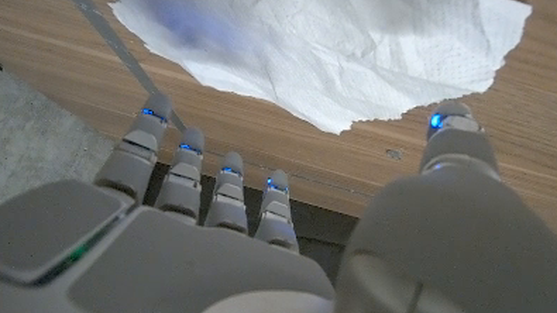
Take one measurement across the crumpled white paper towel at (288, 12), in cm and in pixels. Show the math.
Physical size ≈ 24.2 cm
Opposite edges: (113, 12), (530, 12)
Size in the image = 530 − 113 = 417 px
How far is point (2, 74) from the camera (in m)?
0.407
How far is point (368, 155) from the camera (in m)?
0.354
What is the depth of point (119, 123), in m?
0.517
